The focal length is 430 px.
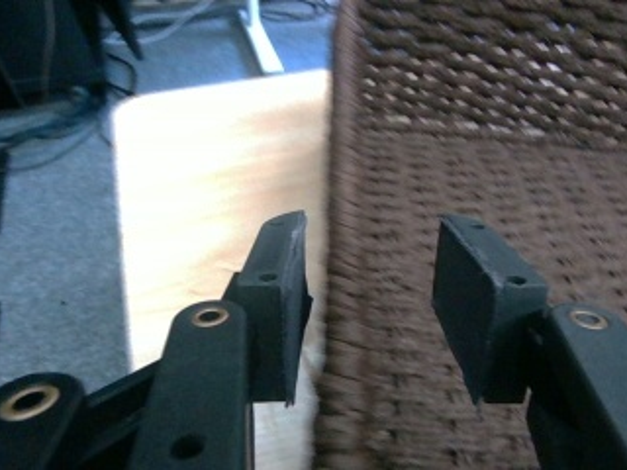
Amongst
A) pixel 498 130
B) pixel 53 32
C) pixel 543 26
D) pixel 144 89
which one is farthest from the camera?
pixel 144 89

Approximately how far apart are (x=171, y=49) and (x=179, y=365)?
1.795m

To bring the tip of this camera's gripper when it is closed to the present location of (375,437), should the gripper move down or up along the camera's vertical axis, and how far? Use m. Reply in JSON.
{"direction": "down", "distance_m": 0.074}

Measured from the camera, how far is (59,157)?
1.240 m

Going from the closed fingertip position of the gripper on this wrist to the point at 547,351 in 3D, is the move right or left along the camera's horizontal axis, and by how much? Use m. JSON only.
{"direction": "right", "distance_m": 0.023}

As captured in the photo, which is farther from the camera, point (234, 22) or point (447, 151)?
point (234, 22)

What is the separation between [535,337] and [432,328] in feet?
0.446

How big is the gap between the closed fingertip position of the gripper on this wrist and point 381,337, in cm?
9.7

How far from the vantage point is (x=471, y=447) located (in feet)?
0.556

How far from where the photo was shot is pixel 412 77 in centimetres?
28.0

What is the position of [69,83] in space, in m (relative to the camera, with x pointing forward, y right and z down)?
(1.333, -0.746, -0.466)

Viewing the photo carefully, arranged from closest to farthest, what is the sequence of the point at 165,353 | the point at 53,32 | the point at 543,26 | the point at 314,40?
1. the point at 165,353
2. the point at 543,26
3. the point at 53,32
4. the point at 314,40

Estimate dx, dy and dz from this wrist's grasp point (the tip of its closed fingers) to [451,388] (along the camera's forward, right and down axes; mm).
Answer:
(71, 46, 60)

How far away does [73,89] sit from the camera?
135.7 centimetres

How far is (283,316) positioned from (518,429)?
14.6 cm

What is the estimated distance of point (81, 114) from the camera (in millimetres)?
1341

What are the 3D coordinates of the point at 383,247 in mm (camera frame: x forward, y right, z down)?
(232, 38, 7)

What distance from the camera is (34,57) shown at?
1246mm

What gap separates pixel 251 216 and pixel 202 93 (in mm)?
145

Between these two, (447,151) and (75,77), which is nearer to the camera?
(447,151)

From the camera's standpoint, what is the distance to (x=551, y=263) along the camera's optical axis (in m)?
0.231

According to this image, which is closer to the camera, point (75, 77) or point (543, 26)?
point (543, 26)

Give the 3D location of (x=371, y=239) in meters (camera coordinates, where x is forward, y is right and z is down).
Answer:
(0.237, 0.033, 0.003)

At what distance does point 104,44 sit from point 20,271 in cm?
89.4

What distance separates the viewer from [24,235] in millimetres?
1056

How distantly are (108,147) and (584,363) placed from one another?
1.402m

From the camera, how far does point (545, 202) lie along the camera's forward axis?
26.0 cm
